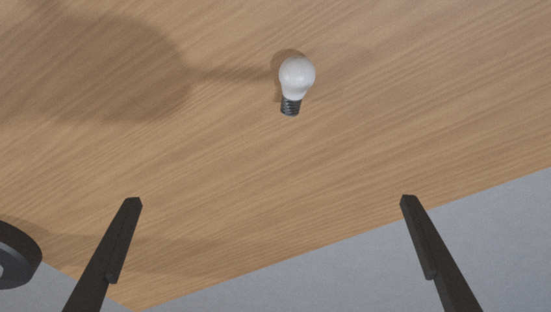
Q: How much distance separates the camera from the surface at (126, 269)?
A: About 34.6 cm.
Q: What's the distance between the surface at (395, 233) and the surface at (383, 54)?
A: About 158.5 cm.
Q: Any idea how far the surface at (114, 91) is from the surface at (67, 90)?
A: About 2.8 cm.
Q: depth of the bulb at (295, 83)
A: About 19.2 cm.
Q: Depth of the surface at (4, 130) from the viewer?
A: About 23.9 cm.
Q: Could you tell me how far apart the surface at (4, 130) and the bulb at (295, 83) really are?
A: About 19.8 cm.
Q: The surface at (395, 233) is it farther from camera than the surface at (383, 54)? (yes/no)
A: Yes.
